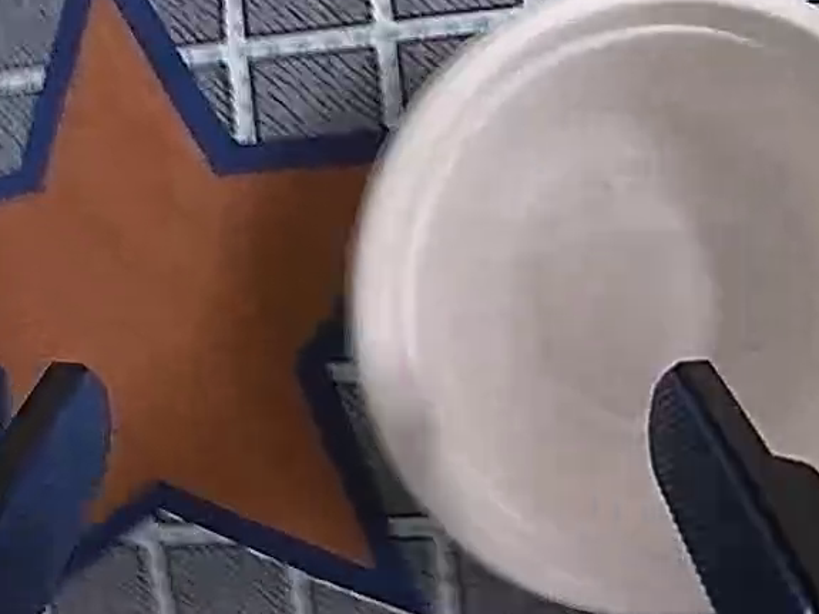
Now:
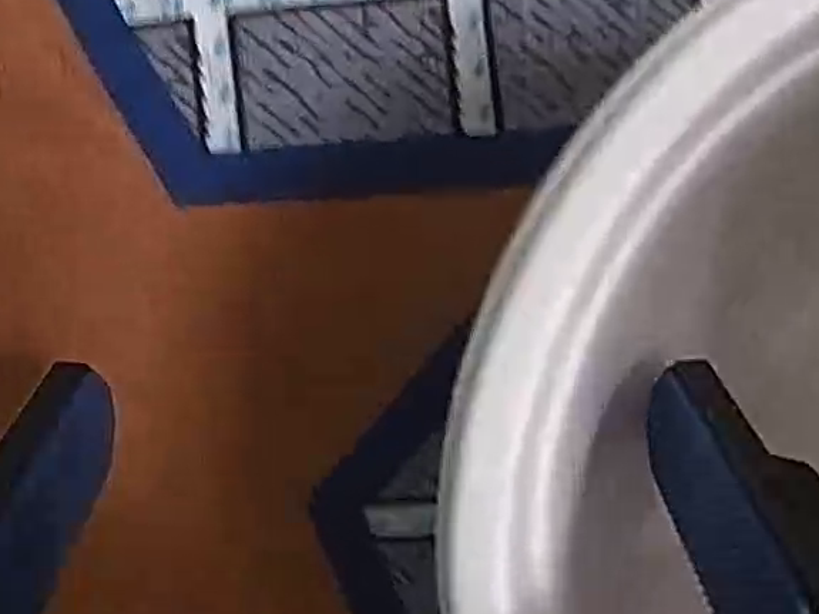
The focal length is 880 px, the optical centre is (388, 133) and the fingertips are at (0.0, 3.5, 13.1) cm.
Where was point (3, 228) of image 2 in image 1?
[106, 195]
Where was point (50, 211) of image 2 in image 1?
[137, 183]
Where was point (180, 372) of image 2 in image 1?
[213, 284]
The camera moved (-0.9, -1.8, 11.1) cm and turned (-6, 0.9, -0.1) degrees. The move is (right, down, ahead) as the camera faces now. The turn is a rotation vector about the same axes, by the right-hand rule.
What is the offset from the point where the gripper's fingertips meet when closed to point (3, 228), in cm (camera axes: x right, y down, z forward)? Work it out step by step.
In image 1: (106, 195)
Lens distortion: too large to triangulate
Estimated depth ≈ 12.5 cm
Right of the camera ≈ -5.9 cm
Down from the camera ≈ 1.5 cm
From the fingertips = (right, down, depth) − fingertips = (-5.9, 1.5, 12.5) − (0.0, 3.5, 13.1) = (-5.9, -2.0, -0.6) cm
Would closing now pinch that exact spot? no
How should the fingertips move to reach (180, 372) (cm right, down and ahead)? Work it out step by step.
In image 1: (213, 284)
Lens distortion: small
Without the rotation = (213, 284) rotated by (6, -0.9, 0.1) degrees = (201, 190)
Parallax in y = 190 − 372 = -182 px
Pixels from centre = 190 − 133 = 57 px
Depth = (focal length × move down − pixels from centre × move ahead) / parallax = (880 × (-1.8) − 57 × 11.1) / (-182) = (-1584 − 632.7) / (-182) = -2216.7 / (-182) = 12.2 cm
Right of the camera ≈ -3.0 cm
Down from the camera ≈ 3.4 cm
From the fingertips = (right, down, depth) − fingertips = (-3.0, 3.4, 12.2) − (0.0, 3.5, 13.1) = (-3.0, -0.1, -0.9) cm
Would closing now pinch that exact spot? maybe
